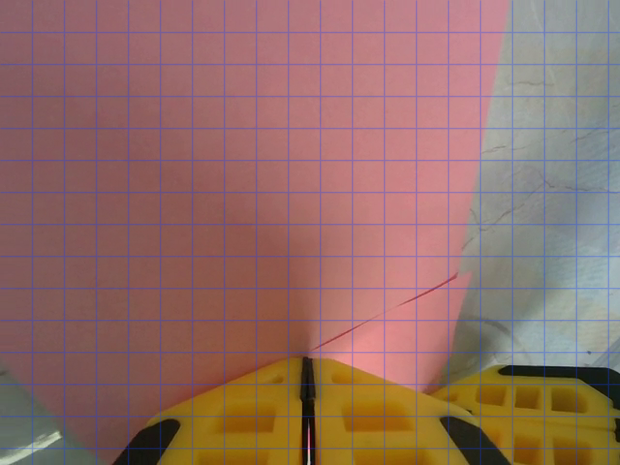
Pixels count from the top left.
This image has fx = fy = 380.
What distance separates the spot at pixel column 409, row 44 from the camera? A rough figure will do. 70 millimetres.
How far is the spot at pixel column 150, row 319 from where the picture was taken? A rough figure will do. 62 millimetres.
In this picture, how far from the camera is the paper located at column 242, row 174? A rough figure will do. 62 millimetres.
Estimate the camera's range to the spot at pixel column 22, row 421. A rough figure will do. 58 millimetres.
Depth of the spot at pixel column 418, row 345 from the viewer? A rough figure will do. 124 millimetres.
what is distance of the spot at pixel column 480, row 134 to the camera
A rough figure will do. 97 millimetres.
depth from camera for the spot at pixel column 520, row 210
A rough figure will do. 130 millimetres.
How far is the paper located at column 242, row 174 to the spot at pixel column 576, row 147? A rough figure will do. 132 millimetres.
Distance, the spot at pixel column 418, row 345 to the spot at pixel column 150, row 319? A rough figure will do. 91 millimetres.
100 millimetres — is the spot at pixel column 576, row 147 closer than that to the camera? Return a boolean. False
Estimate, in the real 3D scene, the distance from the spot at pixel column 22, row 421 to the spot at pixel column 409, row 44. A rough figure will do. 91 millimetres.
